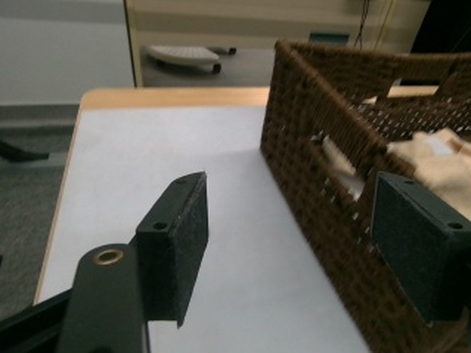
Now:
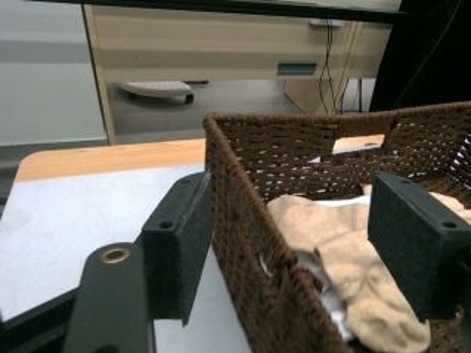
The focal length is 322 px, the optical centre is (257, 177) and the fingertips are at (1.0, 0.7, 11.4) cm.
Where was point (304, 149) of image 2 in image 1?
[363, 88]
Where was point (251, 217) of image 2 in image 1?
[336, 120]
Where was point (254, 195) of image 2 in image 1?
[339, 100]
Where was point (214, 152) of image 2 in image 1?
[287, 74]
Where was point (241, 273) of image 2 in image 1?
[312, 186]
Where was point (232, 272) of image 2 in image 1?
[299, 189]
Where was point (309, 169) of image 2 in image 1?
[365, 108]
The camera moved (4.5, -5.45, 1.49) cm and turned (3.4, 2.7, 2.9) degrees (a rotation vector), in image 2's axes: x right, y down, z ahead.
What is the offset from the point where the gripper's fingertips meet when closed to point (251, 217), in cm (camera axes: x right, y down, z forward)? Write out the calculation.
Same point in image 1: (336, 120)
Lens distortion: small
Corrected for the turn = (336, 120) rotated by (-3.4, -2.7, -2.9) degrees = (317, 137)
Disparity in y = 137 - 217 = -80 px
Pixels from centre = 137 - 177 = -40 px
Depth = (focal length * move down - pixels from centre * move ahead) / disparity = (322 * (-5.45) - (-40) * 1.49) / (-80) = (-1754.9 - (-59.6)) / (-80) = -1695.3 / (-80) = 21.2 cm
Right of the camera = (x - centre x) * depth / focal length = (251 - 257) * 21.2 / 322 = -0.4 cm
Down from the camera = (y - centre y) * depth / focal length = (217 - 177) * 21.2 / 322 = 2.6 cm
Offset = (right, down, depth) - fingertips = (-0.4, 2.6, 21.2) - (1.0, 0.7, 11.4) = (-1.4, 1.9, 9.8) cm
Is that point where the fingertips would close? no
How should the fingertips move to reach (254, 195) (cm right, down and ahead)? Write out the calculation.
Same point in image 1: (339, 100)
Lens distortion: small
Corrected for the turn = (339, 100) rotated by (-3.4, -2.7, -2.9) degrees = (319, 117)
Disparity in y = 117 - 195 = -78 px
Pixels from centre = 117 - 177 = -60 px
Depth = (focal length * move down - pixels from centre * move ahead) / disparity = (322 * (-5.45) - (-60) * 1.49) / (-78) = (-1754.9 - (-89.4)) / (-78) = -1665.5 / (-78) = 21.4 cm
Right of the camera = (x - centre x) * depth / focal length = (254 - 257) * 21.4 / 322 = -0.2 cm
Down from the camera = (y - centre y) * depth / focal length = (195 - 177) * 21.4 / 322 = 1.2 cm
Offset = (right, down, depth) - fingertips = (-0.2, 1.2, 21.4) - (1.0, 0.7, 11.4) = (-1.2, 0.5, 10.0) cm
Is that point where the fingertips would close? no
